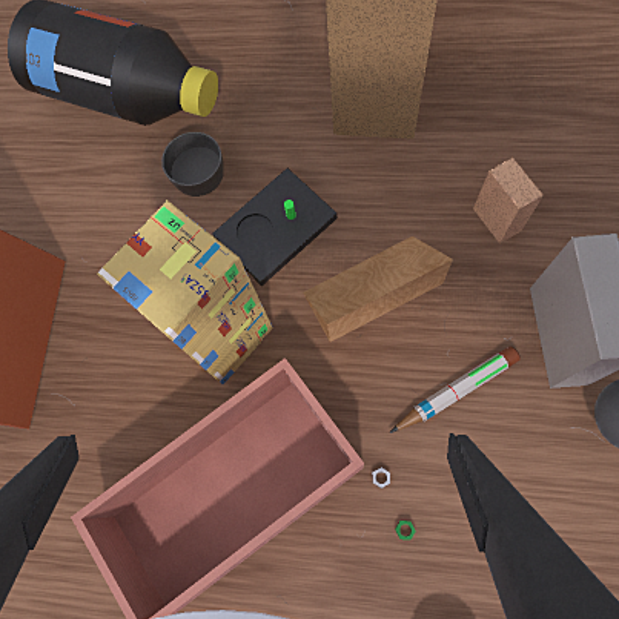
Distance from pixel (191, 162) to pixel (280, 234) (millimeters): 86
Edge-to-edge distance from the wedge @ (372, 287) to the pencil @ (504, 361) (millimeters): 54
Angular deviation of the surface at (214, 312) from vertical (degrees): 0
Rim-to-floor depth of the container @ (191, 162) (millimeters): 15
